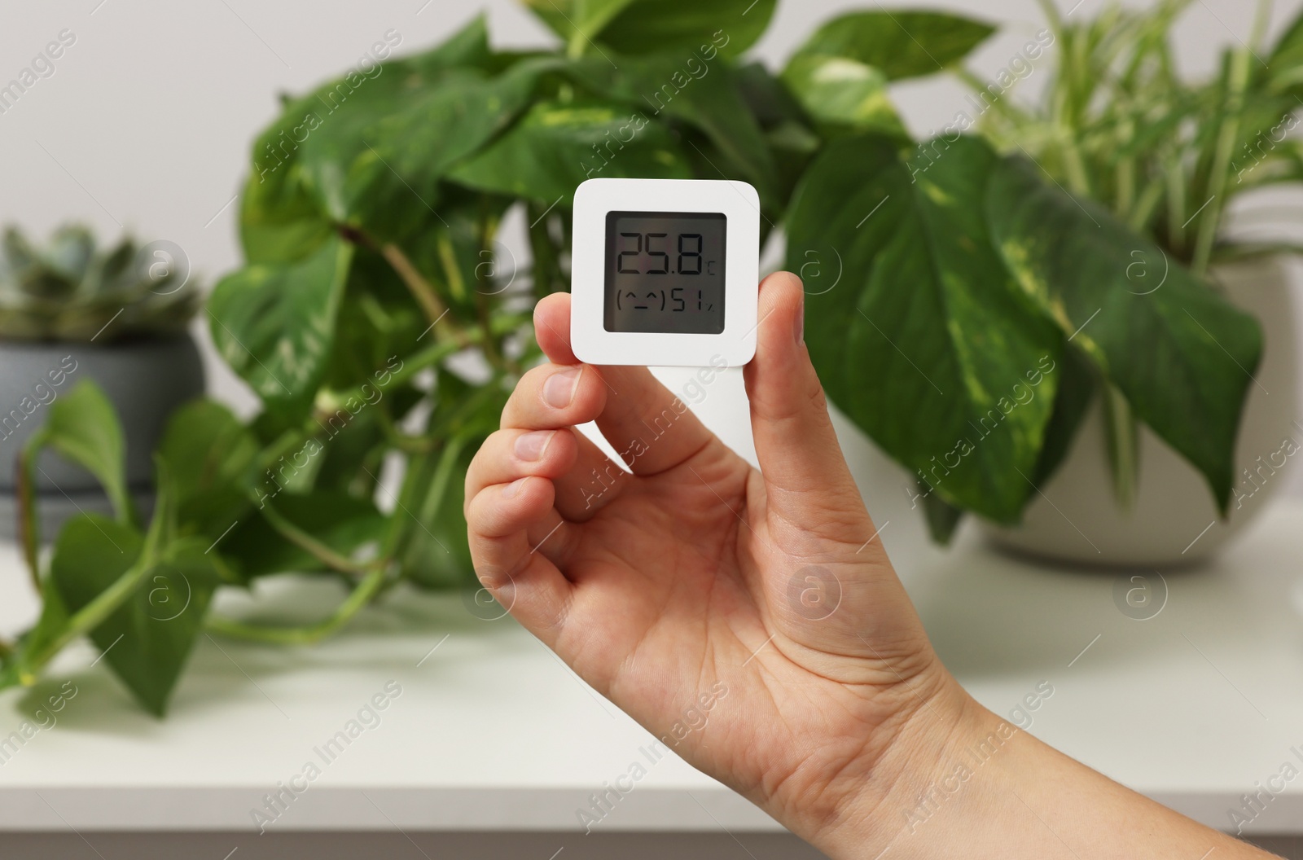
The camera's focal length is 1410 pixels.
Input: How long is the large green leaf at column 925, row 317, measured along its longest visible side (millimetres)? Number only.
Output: 126
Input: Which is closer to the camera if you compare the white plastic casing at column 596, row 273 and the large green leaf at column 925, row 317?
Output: white plastic casing
